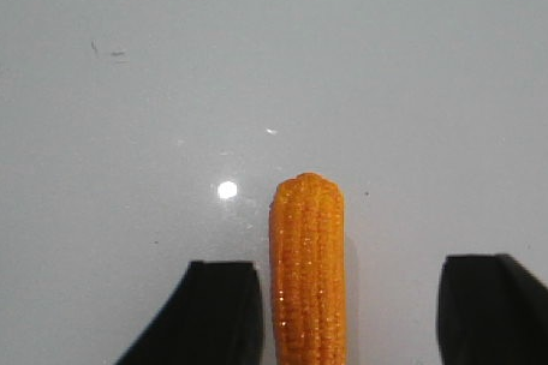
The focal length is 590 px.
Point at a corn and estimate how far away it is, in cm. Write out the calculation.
Location: (308, 205)
Edge pixels: (272, 296), (344, 295)
Apparent span = √((344 - 272)² + (296 - 295)²) = 72 px
True span ≈ 3.9 cm
Distance = focal length · true span / apparent span = 590 · 3.9 / 72 = 32.0 cm
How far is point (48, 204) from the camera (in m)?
0.397
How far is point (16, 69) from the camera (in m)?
0.469
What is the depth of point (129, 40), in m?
0.487
